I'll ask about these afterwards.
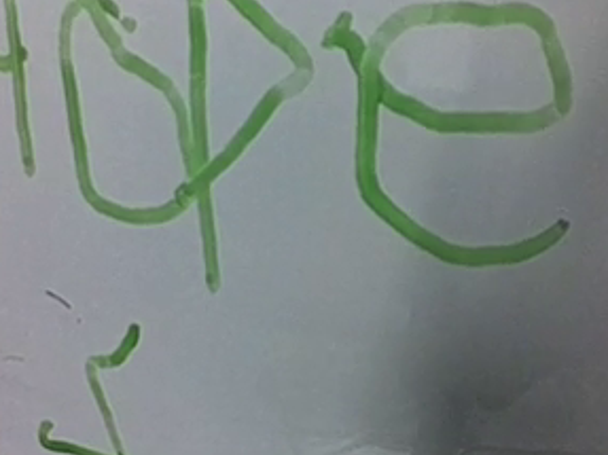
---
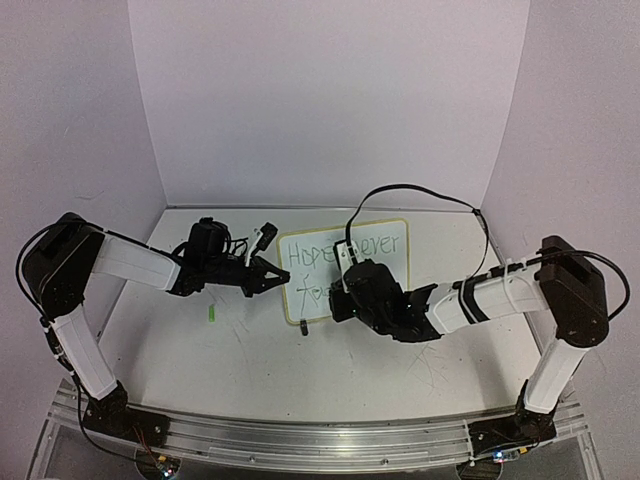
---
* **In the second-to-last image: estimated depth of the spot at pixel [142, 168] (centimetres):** 11.8
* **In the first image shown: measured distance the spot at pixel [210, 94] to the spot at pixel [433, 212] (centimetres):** 3.8
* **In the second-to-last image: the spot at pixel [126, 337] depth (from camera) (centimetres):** 13.3
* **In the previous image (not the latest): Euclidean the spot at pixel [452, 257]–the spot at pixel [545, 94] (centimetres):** 2.8
